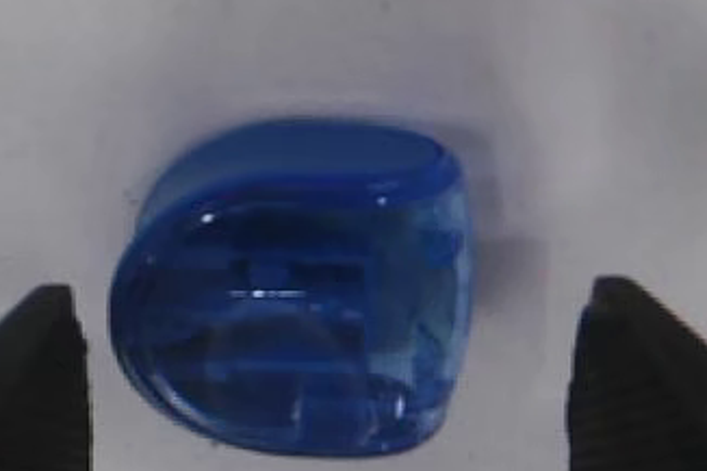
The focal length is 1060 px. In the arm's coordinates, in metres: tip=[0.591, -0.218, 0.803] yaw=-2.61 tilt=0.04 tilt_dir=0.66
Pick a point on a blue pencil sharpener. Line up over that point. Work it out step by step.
Blue pencil sharpener: pixel (296, 287)
Where the gripper would land: (323, 311)
Offset right in the image ≈ -0.003 m
Offset up in the image ≈ 0.004 m
Image right, in the arm's axes = (cos(yaw), sin(yaw)) = (cos(-2.61), sin(-2.61)) = (-0.862, -0.507)
Image up, in the arm's axes = (-sin(yaw), cos(yaw)) = (0.507, -0.862)
Move = offset right × image right + offset up × image up = -0.003 × (-0.862, -0.507) + 0.004 × (0.507, -0.862) = (0.005, -0.002) m
Target = tip + move = (0.591, -0.218) + (0.005, -0.002) = (0.596, -0.220) m
Distance to move = √(0.005² + (-0.002)²) = 0.005 m
Lined up to begin with (within 0.02 m)? 0.005 < 0.02, so yes
